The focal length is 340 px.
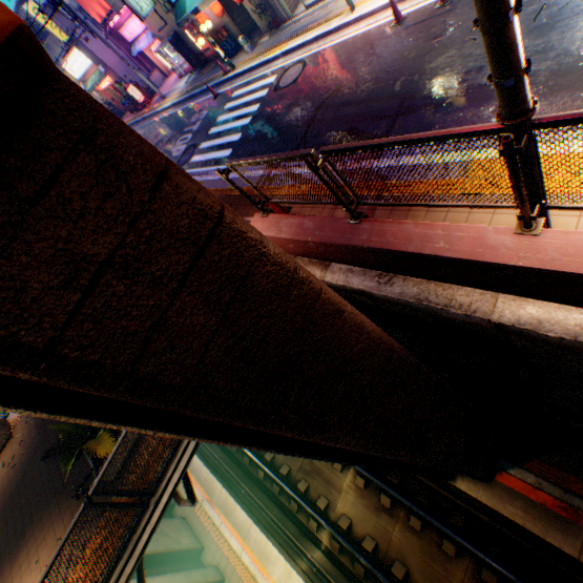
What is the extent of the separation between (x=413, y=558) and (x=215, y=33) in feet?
77.8

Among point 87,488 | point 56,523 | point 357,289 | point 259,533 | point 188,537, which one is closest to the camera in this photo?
point 357,289

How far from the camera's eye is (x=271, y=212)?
6.80 meters

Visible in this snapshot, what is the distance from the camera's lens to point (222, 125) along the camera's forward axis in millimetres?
14412

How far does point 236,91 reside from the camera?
50.0 ft

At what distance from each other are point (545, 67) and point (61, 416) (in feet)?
27.4

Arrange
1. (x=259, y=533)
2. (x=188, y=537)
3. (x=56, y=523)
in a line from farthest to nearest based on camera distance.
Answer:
(x=188, y=537) → (x=259, y=533) → (x=56, y=523)

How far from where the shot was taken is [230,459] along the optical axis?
50.6 ft

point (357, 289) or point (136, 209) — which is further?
point (357, 289)

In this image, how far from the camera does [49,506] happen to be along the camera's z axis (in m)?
8.58

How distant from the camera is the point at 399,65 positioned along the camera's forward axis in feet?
27.0

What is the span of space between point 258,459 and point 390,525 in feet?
18.6

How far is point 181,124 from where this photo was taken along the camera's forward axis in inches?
732

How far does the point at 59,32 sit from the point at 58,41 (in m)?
2.55

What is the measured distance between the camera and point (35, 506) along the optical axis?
9014 mm

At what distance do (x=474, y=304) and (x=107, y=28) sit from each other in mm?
30996

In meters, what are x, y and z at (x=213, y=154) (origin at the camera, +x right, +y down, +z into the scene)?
(-3.11, -5.55, 13.46)

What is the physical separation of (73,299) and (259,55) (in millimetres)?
17109

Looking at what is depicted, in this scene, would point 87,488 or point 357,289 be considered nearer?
point 357,289

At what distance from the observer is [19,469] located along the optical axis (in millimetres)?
10577

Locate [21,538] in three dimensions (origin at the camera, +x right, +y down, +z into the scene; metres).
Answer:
(-6.49, 5.92, 8.75)

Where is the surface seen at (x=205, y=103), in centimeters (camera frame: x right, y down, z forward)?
(-453, -1001, 1755)

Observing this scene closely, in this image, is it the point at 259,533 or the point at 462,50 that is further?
the point at 259,533
